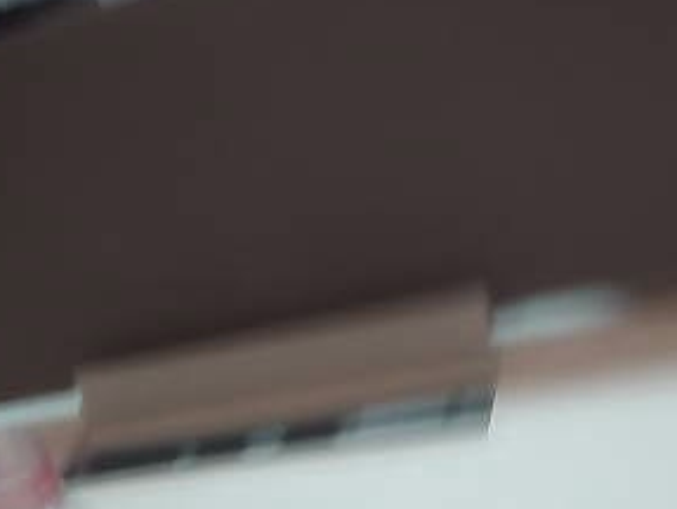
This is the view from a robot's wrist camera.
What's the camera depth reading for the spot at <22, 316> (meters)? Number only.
0.964

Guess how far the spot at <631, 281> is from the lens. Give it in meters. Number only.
0.830

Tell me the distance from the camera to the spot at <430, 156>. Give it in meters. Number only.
0.819

